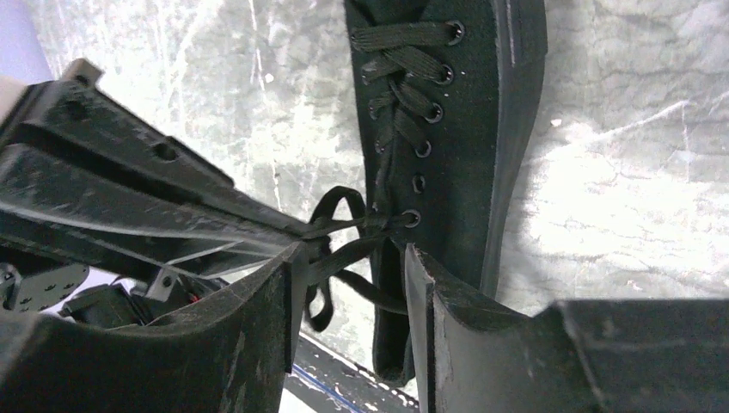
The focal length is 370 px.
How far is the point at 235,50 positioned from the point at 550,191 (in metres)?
0.250

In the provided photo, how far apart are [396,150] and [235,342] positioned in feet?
0.369

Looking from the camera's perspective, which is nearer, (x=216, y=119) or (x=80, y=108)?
(x=80, y=108)

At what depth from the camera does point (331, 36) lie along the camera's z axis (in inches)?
9.05

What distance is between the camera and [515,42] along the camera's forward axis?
144 mm

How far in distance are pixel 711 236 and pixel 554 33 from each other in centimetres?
10.8

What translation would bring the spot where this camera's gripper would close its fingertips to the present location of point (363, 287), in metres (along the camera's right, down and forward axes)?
(0.002, 0.023, 0.037)

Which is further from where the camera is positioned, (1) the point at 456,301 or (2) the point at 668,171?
(2) the point at 668,171

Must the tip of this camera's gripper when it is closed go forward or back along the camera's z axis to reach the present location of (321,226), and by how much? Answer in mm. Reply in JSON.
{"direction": "forward", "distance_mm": 23}

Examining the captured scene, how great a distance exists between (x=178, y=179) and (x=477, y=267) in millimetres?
145

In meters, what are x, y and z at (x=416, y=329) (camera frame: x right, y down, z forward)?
(0.013, 0.037, 0.109)

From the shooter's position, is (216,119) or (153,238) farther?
(216,119)

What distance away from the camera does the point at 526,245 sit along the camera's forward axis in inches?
8.08

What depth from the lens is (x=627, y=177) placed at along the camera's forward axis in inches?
6.45

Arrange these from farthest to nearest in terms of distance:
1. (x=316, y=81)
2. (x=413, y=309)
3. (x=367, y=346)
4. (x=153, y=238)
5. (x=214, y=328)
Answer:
(x=367, y=346), (x=316, y=81), (x=153, y=238), (x=413, y=309), (x=214, y=328)

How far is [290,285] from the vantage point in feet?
0.383

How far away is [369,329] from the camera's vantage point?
32.2 cm

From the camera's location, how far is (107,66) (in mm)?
438

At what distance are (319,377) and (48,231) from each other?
12.93 inches

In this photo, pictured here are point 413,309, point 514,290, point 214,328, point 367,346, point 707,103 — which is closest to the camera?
point 214,328

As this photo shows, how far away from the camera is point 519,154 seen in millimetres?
176

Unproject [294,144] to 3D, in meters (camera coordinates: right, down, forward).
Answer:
(-0.060, -0.046, 0.290)

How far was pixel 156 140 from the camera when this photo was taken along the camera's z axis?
0.157m

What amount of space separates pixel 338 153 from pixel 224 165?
15.4 cm

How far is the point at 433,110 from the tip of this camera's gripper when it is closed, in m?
0.070

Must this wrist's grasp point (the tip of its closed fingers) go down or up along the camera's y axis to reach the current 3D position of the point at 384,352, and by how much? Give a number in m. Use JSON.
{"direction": "down", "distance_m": 0.063}

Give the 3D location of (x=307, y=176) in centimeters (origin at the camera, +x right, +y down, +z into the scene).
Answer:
(-5.1, -2.2, 29.5)
